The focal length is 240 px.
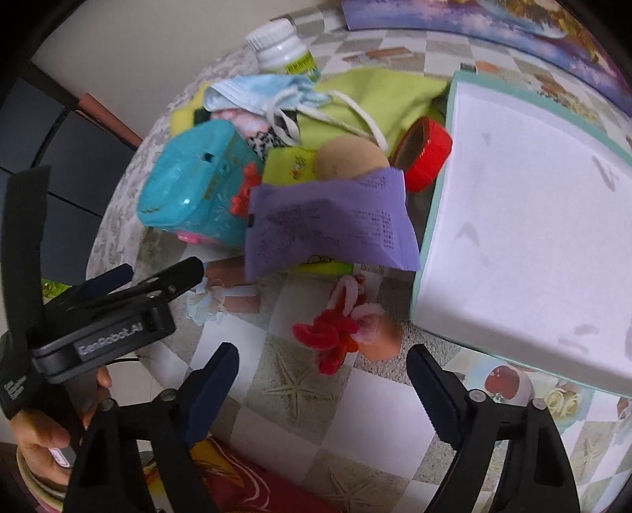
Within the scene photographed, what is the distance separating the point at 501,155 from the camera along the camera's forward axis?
0.134m

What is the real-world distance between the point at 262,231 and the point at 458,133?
0.175 metres

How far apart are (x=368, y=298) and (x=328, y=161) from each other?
0.092m

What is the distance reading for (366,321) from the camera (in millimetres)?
131

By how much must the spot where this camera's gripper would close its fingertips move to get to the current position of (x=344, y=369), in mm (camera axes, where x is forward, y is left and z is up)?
(18, -14, -21)

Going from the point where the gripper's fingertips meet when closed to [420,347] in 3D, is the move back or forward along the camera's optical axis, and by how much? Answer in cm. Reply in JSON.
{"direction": "back", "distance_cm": 3.1}

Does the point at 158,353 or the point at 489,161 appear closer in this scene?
the point at 489,161

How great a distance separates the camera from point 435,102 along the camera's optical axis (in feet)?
0.521

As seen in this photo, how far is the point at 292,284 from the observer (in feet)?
0.567

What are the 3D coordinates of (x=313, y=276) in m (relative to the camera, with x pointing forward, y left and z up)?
(0.169, 0.005, 0.001)

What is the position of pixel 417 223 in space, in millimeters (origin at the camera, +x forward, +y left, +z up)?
(153, -66, 37)

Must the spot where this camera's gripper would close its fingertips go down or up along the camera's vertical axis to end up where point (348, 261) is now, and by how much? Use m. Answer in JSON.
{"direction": "up", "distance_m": 0.045}

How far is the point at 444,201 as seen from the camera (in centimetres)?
14.4

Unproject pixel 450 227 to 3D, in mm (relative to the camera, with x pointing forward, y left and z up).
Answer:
(141, -85, 34)

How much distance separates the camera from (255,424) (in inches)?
6.06

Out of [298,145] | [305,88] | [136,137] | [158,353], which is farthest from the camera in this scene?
[136,137]

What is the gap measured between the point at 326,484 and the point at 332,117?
25.5 cm

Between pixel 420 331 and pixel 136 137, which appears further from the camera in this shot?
pixel 136 137

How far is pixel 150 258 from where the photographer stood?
25.2cm

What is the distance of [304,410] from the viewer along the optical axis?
0.485ft

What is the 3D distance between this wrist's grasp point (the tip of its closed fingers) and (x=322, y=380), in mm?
37

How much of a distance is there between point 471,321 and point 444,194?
8.6cm

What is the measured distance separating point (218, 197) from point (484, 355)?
7.41 inches

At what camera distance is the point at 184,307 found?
208mm

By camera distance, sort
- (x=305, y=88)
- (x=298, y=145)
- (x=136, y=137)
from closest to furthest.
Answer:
(x=305, y=88)
(x=298, y=145)
(x=136, y=137)

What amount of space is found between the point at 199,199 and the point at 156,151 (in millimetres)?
396

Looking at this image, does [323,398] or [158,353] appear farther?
[158,353]
